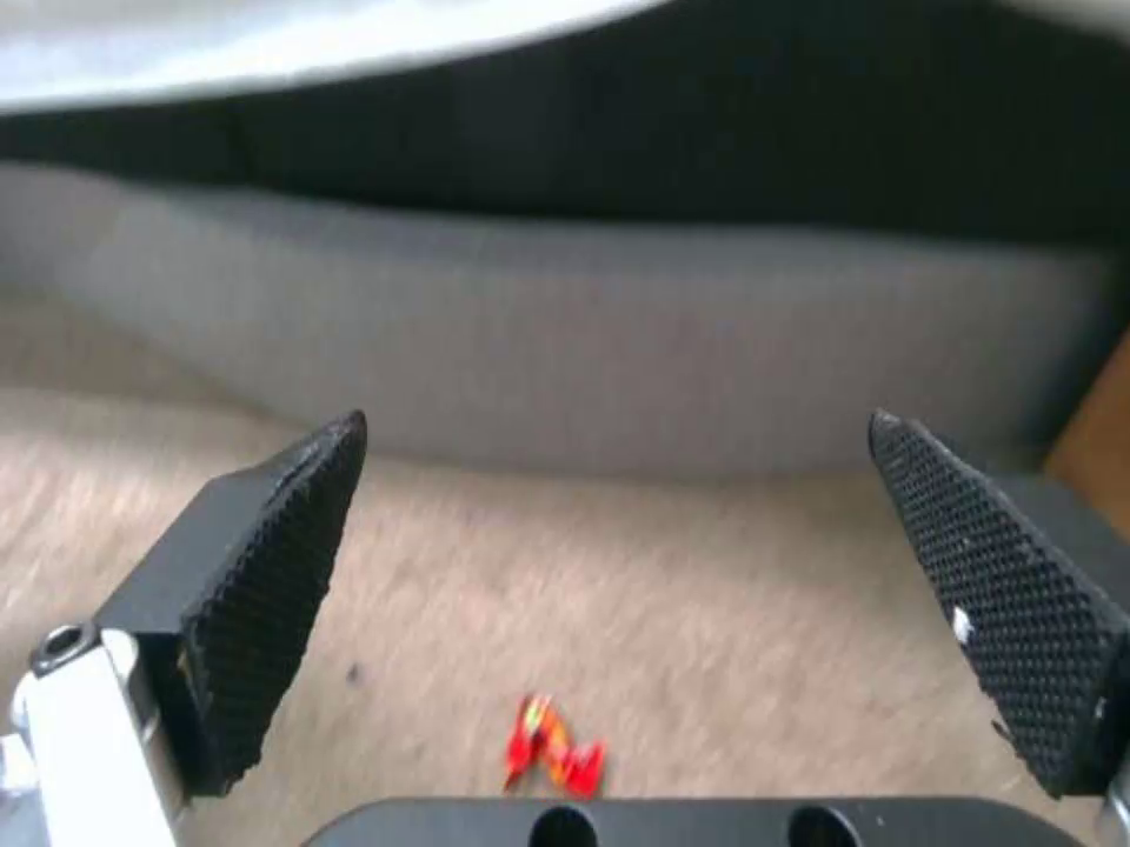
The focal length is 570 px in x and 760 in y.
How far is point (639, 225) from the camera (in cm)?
37.7
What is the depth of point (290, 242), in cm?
41.6
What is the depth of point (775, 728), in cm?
43.5
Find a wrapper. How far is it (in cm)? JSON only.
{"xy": [551, 752], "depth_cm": 42.6}
